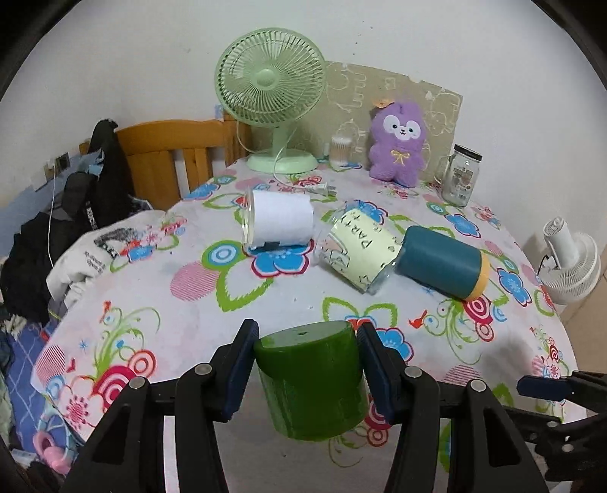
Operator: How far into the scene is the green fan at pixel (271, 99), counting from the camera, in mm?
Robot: 346 millimetres
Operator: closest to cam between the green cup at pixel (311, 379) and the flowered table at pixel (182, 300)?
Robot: the green cup
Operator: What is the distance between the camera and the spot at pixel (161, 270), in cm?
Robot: 23.6 centimetres
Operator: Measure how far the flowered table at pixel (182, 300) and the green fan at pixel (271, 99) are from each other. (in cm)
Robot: 37.0 centimetres
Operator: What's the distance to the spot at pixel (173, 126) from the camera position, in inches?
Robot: 21.9 inches
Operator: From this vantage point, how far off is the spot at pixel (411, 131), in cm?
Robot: 43.6 centimetres
